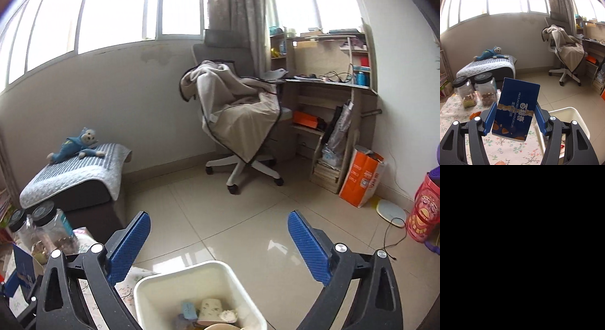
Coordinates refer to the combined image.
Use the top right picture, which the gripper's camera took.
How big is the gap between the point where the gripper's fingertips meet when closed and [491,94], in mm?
271

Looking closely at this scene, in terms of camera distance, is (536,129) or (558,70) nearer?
(536,129)

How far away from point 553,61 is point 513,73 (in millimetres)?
1061

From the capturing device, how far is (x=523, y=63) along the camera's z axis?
1.29 metres

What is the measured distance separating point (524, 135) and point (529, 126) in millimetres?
17

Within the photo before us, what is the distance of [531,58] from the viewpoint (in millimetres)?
1275

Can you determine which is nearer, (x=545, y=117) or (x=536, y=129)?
(x=545, y=117)

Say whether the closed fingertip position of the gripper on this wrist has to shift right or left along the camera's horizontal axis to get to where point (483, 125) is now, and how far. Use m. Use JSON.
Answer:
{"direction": "left", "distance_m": 0.027}

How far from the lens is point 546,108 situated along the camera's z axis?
0.69 m

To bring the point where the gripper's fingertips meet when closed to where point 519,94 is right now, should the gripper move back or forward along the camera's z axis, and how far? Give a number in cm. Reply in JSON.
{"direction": "back", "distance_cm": 2.1}

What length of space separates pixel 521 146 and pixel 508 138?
0.18 m

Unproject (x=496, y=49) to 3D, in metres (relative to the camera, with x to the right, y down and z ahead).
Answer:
(-0.308, -0.400, 0.848)

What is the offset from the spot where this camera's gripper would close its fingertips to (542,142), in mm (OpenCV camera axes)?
(88, 174, 83)

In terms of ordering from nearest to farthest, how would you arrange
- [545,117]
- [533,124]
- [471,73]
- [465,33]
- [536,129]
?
1. [545,117]
2. [536,129]
3. [533,124]
4. [471,73]
5. [465,33]

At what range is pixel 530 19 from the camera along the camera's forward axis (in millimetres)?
938

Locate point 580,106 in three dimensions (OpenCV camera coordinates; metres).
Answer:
(0.627, 0.248, 0.645)

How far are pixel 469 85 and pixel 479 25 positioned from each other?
1047mm

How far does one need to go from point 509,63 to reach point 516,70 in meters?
0.67

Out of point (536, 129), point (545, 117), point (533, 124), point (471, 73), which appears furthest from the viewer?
point (471, 73)

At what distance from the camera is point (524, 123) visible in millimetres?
100

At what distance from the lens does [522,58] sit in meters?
1.24

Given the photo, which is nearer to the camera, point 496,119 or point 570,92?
point 496,119

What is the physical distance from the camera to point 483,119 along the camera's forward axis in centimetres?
7.1

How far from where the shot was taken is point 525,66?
51.58 inches

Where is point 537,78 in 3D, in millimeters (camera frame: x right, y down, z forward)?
(238, -55, 1181)

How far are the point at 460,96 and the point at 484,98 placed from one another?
5.48 inches

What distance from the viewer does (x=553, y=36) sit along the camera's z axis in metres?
0.74
